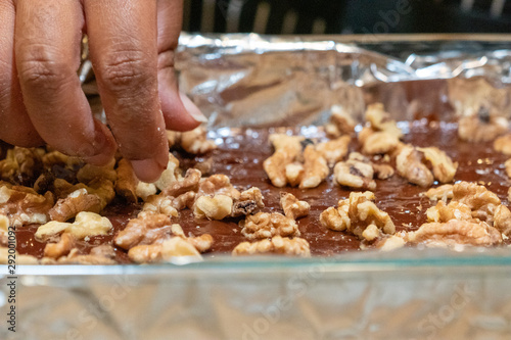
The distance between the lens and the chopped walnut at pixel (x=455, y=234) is 286 millimeters.
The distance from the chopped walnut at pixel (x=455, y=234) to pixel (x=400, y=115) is 138 millimeters.
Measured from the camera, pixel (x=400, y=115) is 417 millimeters away.
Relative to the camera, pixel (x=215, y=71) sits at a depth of 413 millimeters.
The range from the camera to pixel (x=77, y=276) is 243 millimeters.
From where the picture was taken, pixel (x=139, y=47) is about 289 millimeters away.
